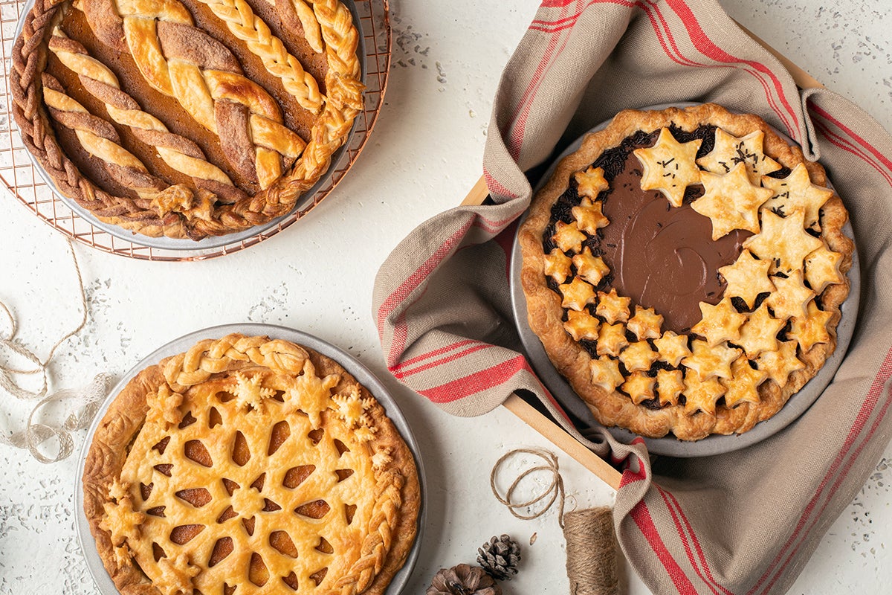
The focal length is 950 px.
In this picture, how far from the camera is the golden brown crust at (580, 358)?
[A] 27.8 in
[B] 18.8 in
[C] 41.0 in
[A]

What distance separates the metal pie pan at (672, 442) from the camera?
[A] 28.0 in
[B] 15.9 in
[A]

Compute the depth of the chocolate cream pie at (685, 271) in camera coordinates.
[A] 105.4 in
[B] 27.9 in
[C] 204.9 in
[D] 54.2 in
[B]

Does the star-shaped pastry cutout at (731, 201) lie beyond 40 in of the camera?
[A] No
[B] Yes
[A]

